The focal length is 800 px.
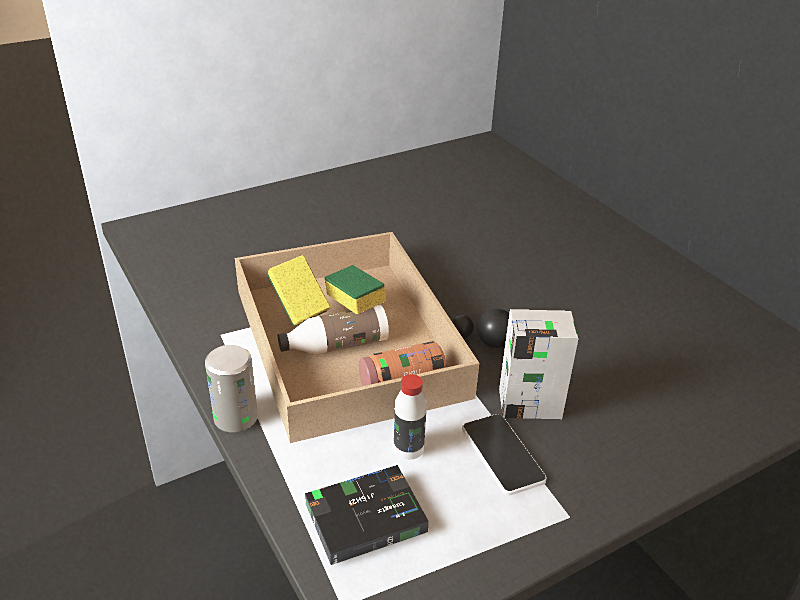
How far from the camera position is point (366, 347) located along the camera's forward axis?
1.36 meters

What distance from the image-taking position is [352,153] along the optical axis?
1.90 m

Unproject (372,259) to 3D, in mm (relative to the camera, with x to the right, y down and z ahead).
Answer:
(-53, -78, 1538)

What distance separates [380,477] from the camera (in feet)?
3.62

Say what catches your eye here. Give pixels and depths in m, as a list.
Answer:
- bottle (337, 331): 1.312 m
- jar (401, 363): 1.235 m

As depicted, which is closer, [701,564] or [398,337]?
[398,337]

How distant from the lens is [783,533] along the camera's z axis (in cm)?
160.2

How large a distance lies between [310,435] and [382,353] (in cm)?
16.9

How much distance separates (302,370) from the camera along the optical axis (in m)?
1.31

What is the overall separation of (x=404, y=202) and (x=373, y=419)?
683 millimetres

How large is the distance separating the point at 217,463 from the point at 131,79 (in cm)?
110.7

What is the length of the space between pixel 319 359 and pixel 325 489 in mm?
295

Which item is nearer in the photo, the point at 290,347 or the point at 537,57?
the point at 290,347

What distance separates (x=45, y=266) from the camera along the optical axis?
2.96 metres

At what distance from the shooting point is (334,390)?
1.27 meters

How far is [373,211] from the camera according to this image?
5.685ft

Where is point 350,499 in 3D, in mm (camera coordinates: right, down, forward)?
(-66, 267, 1071)
